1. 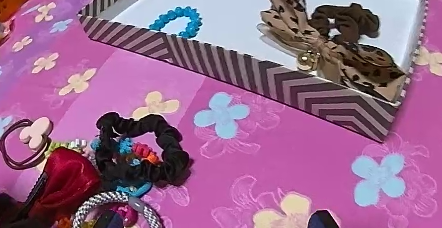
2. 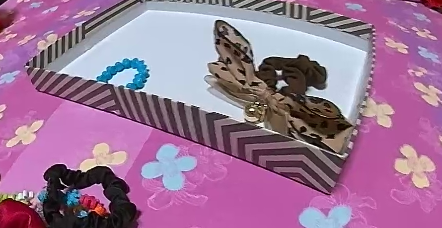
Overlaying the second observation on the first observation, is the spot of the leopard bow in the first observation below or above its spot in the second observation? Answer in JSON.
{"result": "above"}
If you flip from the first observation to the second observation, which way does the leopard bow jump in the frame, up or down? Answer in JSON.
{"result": "down"}
